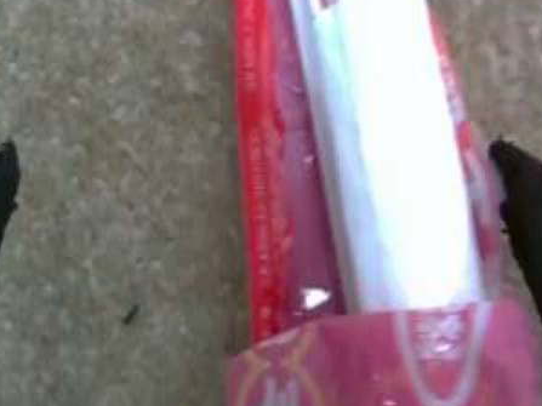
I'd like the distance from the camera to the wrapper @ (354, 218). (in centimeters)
10.9

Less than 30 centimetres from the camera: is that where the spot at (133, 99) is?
Yes.

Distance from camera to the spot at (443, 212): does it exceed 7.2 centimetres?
Yes.

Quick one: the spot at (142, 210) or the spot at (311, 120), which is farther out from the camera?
spot at (142, 210)

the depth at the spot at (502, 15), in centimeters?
14.6

